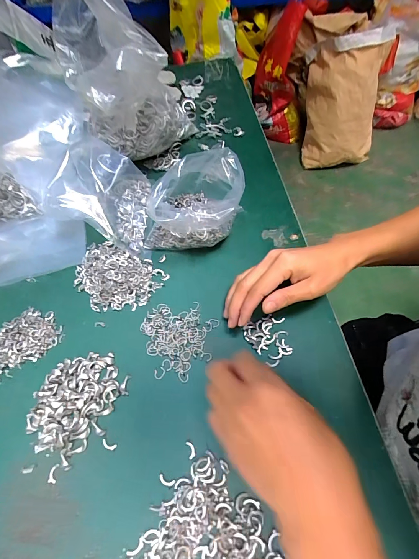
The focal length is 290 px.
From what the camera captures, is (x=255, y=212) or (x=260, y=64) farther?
(x=260, y=64)

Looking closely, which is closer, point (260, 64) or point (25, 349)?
point (25, 349)

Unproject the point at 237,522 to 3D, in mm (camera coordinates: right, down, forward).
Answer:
(23, 197, 237)

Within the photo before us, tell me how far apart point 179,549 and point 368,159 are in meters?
1.742

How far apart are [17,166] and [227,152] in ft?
1.049

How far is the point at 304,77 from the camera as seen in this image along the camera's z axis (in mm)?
1393

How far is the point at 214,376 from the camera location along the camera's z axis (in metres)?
0.229

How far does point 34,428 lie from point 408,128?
2094 millimetres

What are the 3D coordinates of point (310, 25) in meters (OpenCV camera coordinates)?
(0.418, -1.051, 1.211)

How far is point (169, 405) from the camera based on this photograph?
28.6cm

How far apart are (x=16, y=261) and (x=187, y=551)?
364 millimetres

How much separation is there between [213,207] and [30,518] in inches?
13.72

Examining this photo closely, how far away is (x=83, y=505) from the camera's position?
9.86 inches

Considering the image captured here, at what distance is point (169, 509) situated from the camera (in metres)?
0.243

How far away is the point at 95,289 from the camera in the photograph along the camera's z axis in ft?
1.133

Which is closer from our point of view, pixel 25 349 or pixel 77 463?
pixel 77 463

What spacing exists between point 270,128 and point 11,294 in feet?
5.232

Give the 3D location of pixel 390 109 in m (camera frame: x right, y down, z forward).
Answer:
(0.948, -0.893, 1.534)

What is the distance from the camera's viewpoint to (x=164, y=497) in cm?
24.9

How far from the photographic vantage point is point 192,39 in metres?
1.469

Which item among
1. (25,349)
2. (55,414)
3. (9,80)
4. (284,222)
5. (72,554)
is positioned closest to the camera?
(72,554)

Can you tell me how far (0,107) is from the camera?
1.592ft

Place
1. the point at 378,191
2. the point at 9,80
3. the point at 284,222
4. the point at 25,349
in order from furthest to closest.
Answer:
the point at 378,191, the point at 9,80, the point at 284,222, the point at 25,349
